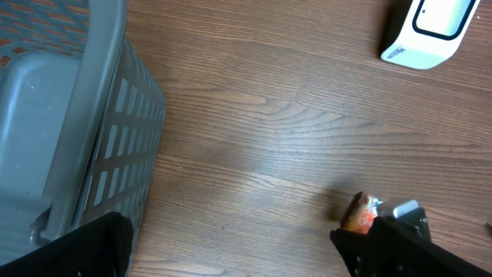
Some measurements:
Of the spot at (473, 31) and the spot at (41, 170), the spot at (41, 170) is higher.
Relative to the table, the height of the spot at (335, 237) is 5.3 centimetres.
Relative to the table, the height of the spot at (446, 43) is 6.4 centimetres.
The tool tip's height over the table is 30.9 centimetres.
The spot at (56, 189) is 28.7 centimetres above the table.
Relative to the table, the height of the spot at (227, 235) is 0.0 centimetres.
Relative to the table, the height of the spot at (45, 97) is 2.6 centimetres.
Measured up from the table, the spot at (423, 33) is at 6.5 centimetres.
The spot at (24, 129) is 2.7 centimetres above the table.
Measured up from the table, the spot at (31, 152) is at 2.6 centimetres.
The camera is 40.5 centimetres above the table.
